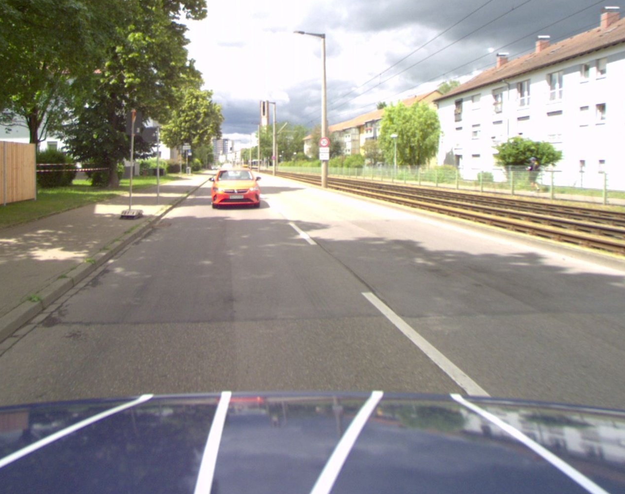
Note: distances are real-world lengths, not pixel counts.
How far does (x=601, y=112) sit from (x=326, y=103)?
54.9ft

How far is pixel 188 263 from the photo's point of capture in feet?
24.7

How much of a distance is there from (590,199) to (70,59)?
706 inches

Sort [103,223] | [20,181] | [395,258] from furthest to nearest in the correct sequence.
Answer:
[20,181], [103,223], [395,258]

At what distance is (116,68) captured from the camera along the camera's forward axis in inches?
787

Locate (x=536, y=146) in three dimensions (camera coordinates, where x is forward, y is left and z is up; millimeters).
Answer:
(29885, -13266, 6374)

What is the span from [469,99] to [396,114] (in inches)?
261

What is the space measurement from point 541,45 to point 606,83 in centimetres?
1447

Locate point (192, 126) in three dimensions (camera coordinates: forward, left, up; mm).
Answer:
(63082, 18230, 17829)

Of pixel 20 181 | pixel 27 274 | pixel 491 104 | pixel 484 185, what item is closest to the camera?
pixel 27 274

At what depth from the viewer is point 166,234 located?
10636mm

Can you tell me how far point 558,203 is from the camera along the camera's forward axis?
64.7 ft

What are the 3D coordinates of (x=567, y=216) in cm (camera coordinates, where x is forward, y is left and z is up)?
(1499, -726, 104)

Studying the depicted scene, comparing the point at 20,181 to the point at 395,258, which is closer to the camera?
the point at 395,258

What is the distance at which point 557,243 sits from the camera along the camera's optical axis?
10776mm

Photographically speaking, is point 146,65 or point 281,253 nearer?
point 281,253

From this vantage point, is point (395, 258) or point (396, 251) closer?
point (395, 258)

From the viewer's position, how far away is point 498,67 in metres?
48.5

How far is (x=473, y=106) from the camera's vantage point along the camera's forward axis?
44.1 m

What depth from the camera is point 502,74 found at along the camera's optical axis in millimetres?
40901

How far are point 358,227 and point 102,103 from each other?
18.5 metres

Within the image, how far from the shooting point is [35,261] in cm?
691

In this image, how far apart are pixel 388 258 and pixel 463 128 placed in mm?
42315
